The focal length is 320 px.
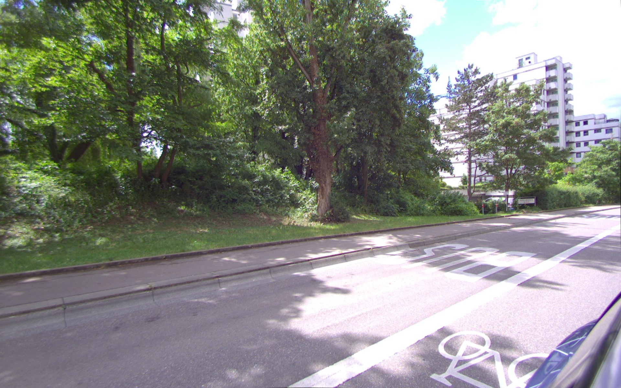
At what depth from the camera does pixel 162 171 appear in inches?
552

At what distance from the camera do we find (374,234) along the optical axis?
33.5 ft

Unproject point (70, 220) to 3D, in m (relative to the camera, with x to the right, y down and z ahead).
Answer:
(-7.14, 0.86, 9.70)

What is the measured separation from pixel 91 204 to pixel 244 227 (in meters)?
5.13

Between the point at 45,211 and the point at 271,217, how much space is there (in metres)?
7.38

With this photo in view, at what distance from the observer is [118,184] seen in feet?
41.5

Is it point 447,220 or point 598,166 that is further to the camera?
point 598,166

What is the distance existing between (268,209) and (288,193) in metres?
1.75

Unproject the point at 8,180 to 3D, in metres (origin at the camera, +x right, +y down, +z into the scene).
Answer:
(-10.06, -0.31, 10.87)

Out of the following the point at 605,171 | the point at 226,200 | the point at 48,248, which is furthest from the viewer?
the point at 605,171

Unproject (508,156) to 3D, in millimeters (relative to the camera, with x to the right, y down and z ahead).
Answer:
(14270, -2305, 22645)

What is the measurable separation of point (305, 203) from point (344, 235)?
18.0 feet

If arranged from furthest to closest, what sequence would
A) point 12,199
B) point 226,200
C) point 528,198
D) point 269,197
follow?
point 528,198, point 269,197, point 226,200, point 12,199

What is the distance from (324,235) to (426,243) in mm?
2905

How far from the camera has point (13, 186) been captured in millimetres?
10819

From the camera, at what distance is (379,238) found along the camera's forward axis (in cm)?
939

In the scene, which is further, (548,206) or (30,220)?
(548,206)

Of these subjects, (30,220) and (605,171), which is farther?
(605,171)

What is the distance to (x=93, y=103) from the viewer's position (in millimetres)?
11374

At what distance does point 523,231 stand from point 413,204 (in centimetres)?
951

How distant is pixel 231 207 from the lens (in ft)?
42.5

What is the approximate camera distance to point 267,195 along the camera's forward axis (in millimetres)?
14813

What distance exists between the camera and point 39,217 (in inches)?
378
